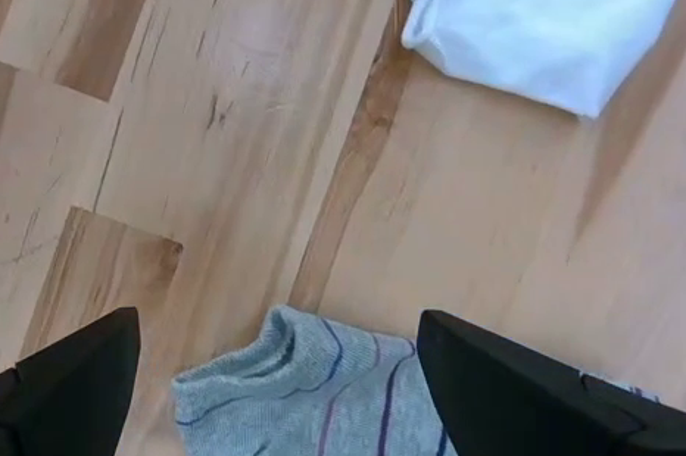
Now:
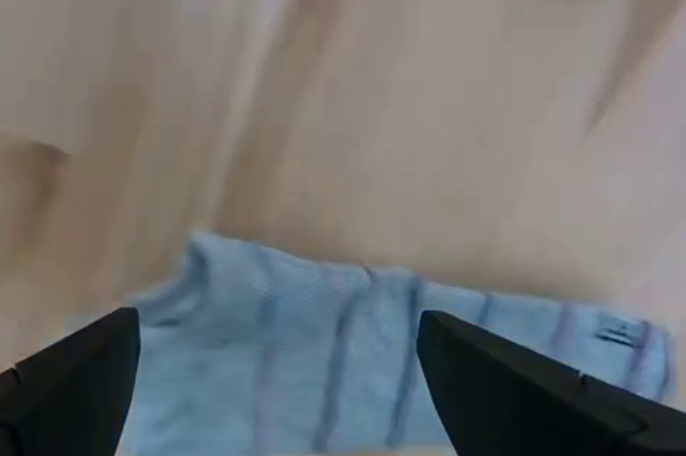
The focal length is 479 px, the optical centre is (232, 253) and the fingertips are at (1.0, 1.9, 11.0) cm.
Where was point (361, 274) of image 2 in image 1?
[405, 344]
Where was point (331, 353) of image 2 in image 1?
[383, 408]
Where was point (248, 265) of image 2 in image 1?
[317, 331]
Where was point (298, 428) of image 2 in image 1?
out of view
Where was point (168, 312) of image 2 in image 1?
[254, 367]
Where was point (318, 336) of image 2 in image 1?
[373, 392]
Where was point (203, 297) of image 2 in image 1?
[282, 355]
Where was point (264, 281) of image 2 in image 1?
[329, 345]
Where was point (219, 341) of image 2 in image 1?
[294, 393]
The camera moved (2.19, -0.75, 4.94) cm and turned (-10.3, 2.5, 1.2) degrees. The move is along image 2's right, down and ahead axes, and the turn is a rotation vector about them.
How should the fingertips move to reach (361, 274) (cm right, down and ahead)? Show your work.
In image 1: (405, 344)
Lens distortion: small
With the camera's turn undone = (405, 344) rotated by (10.3, -2.5, -1.2) degrees = (380, 253)
Parallax in y = 253 − 274 = -21 px
Pixels from centre = 253 − 253 = 0 px
Depth = (focal length × move down − pixels from centre × move ahead) / parallax = (479 × (-0.75) − 0 × 4.94) / (-21) = (-359.25 − 0) / (-21) = -359.25 / (-21) = 17.1 cm
Right of the camera = (x − centre x) × depth / focal length = (361 − 232) × 17.1 / 479 = 4.6 cm
Down from the camera = (y − centre y) × depth / focal length = (274 − 253) × 17.1 / 479 = 0.7 cm
Offset = (right, down, depth) − fingertips = (4.6, 0.7, 17.1) − (1.0, 1.9, 11.0) = (3.6, -1.2, 6.1) cm
Between the fingers? no
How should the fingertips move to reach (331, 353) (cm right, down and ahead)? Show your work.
In image 1: (383, 408)
Lens distortion: small
With the camera's turn undone = (383, 408) rotated by (10.3, -2.5, -1.2) degrees = (357, 313)
Parallax in y = 313 − 353 = -40 px
Pixels from centre = 313 − 253 = 60 px
Depth = (focal length × move down − pixels from centre × move ahead) / parallax = (479 × (-0.75) − 60 × 4.94) / (-40) = (-359.25 − 296.4) / (-40) = -655.65 / (-40) = 16.4 cm
Right of the camera = (x − centre x) × depth / focal length = (331 − 232) × 16.4 / 479 = 3.4 cm
Down from the camera = (y − centre y) × depth / focal length = (353 − 253) × 16.4 / 479 = 3.4 cm
Offset = (right, down, depth) − fingertips = (3.4, 3.4, 16.4) − (1.0, 1.9, 11.0) = (2.4, 1.5, 5.4) cm
Between the fingers? no
